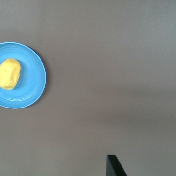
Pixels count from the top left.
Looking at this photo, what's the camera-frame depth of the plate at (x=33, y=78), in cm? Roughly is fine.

55 cm

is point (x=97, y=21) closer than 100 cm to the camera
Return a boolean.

True

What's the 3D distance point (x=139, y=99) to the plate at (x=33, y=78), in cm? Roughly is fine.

34 cm

